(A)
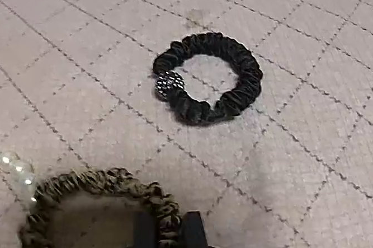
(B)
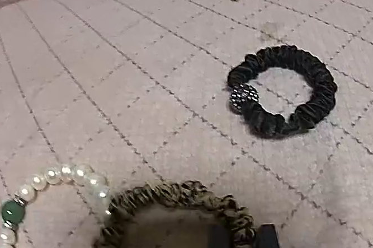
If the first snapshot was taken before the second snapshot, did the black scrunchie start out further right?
no

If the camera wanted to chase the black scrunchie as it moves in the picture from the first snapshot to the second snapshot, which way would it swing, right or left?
right

